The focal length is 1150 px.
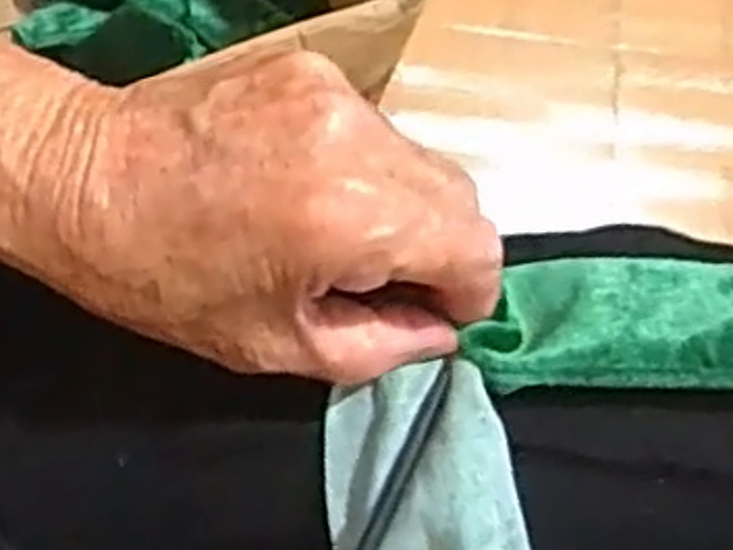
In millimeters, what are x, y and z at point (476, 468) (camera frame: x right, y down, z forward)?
(28, 51, 318)

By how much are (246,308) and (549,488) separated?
110 millimetres

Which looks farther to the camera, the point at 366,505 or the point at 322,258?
the point at 366,505

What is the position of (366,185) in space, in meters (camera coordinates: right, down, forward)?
(0.000, -0.021, 0.268)

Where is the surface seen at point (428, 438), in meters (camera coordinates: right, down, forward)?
(0.016, 0.045, 0.323)

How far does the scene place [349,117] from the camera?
0.276 m

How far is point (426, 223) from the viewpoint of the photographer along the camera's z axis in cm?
27.9

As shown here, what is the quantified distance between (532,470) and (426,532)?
0.038 metres

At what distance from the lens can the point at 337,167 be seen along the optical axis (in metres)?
0.267

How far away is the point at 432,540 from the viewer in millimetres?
315

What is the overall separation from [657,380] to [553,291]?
0.134 ft

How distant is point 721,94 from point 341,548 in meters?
0.709

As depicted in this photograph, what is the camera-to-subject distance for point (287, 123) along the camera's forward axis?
0.898ft

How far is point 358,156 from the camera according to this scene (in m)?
0.272

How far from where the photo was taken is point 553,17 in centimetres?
91.1

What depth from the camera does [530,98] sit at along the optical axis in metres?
0.921

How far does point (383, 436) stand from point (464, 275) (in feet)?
0.193

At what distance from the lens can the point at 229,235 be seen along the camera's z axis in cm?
27.1

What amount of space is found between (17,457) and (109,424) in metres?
0.029
